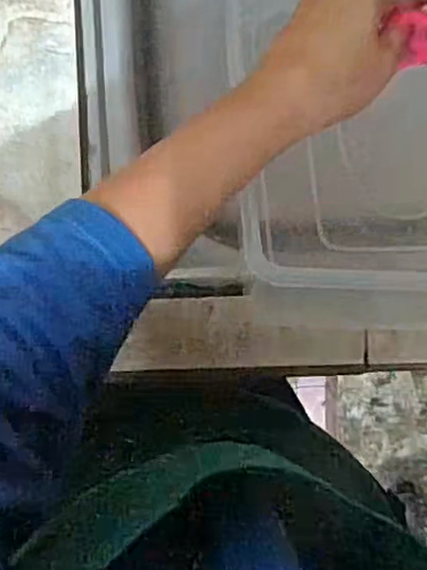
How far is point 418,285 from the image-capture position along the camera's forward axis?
20.14 inches

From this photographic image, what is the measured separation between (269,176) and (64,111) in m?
0.171

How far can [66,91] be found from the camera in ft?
1.483

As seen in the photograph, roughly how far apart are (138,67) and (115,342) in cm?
33.1

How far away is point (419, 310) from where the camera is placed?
1.673ft

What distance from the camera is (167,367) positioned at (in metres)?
0.475

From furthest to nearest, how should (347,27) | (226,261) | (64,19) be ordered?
(226,261), (64,19), (347,27)

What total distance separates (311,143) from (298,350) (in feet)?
0.550

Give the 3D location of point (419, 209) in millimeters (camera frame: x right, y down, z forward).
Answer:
(162, -62, 524)

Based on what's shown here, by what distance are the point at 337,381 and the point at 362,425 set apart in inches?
3.60

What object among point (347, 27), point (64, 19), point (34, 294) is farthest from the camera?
point (64, 19)

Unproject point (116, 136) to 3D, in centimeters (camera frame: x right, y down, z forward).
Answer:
(-7.5, -11.5, 48.0)

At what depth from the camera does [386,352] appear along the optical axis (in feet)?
1.669

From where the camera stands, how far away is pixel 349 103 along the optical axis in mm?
364

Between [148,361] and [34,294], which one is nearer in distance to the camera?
[34,294]

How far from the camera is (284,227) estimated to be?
0.514 m

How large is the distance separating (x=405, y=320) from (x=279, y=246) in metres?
0.110

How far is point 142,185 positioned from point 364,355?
0.833 feet

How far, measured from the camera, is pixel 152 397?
1.538 feet

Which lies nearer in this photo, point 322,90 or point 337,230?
point 322,90

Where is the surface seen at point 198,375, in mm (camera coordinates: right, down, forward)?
(-12, 66, 482)

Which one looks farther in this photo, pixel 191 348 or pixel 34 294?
pixel 191 348

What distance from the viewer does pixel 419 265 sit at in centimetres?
51.6
